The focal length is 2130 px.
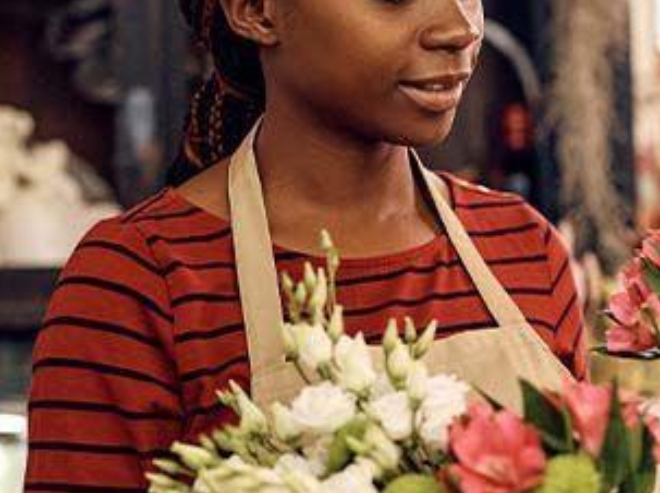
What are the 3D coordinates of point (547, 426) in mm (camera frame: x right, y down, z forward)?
(115, 95, 1121)

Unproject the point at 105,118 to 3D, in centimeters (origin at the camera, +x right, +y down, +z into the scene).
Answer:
(-36, -21, 348)

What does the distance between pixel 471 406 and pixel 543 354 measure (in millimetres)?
365

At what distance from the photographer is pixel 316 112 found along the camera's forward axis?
5.00 feet

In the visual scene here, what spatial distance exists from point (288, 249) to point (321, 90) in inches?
4.8

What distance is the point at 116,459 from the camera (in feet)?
4.71

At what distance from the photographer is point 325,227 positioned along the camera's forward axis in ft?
5.07

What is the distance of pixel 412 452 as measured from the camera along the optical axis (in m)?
1.18

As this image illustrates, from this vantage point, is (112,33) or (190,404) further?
(112,33)

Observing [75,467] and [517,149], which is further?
[517,149]

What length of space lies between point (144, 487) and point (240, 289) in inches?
6.1

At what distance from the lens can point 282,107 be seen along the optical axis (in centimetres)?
155

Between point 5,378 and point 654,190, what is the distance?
121cm

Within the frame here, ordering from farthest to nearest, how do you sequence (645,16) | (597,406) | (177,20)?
(645,16), (177,20), (597,406)

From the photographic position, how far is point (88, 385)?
145cm

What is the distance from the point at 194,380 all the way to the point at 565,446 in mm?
422

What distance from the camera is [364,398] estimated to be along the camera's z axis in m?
1.21

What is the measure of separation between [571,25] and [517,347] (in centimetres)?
163

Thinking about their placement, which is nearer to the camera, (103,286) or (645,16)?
(103,286)

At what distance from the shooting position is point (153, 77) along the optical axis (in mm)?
3183

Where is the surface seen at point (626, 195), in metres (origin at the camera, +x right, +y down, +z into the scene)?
(0.43, -0.07, 3.07)

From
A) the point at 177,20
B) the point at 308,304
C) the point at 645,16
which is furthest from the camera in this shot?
the point at 645,16

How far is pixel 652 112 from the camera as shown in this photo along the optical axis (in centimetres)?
390
